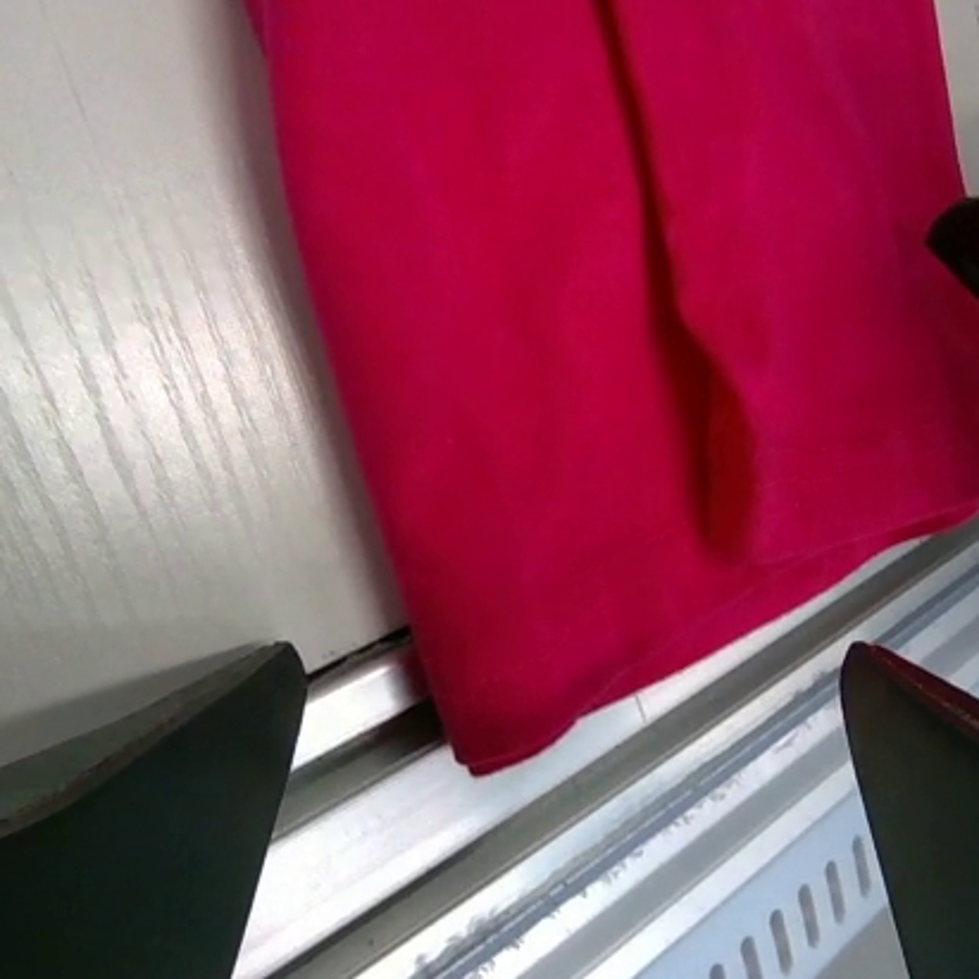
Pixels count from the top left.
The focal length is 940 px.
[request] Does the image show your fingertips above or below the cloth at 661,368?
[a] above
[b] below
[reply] [b] below
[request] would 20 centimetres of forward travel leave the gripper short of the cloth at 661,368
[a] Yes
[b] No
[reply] [b] No
